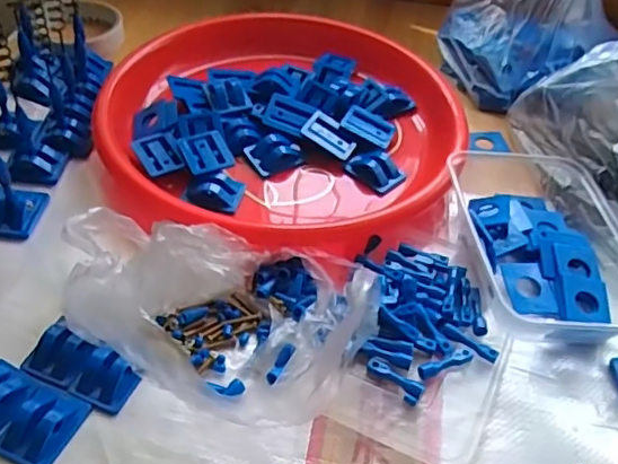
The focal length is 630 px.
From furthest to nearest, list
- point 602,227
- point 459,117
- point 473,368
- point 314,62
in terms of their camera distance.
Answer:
1. point 314,62
2. point 459,117
3. point 602,227
4. point 473,368

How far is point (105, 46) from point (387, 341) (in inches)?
16.56

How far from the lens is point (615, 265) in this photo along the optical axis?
46.1cm

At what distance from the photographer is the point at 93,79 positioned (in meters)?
0.58

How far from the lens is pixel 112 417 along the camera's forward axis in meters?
0.36

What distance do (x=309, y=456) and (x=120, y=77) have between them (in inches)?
14.37

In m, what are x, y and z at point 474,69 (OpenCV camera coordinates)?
(0.161, -0.158, 0.614)

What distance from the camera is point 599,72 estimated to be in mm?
543

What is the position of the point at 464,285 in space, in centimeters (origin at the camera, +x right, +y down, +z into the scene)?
(10.8, 3.7, 43.9)

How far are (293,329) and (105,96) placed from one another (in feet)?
0.89

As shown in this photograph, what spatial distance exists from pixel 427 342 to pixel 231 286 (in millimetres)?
132

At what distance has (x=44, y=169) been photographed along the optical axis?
1.643 ft

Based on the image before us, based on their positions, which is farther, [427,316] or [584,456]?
[427,316]

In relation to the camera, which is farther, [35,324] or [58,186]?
[58,186]

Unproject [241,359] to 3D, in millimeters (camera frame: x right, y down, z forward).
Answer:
(-42, 80, 394)

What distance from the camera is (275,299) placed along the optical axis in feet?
1.35

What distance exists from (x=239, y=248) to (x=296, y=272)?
4.1 cm

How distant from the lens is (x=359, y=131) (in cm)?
53.7

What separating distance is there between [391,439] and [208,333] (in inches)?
5.15

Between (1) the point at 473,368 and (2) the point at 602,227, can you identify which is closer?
(1) the point at 473,368

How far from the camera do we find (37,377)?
1.222 feet

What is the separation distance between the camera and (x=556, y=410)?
379mm

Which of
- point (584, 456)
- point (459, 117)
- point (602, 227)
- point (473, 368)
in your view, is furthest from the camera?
point (459, 117)
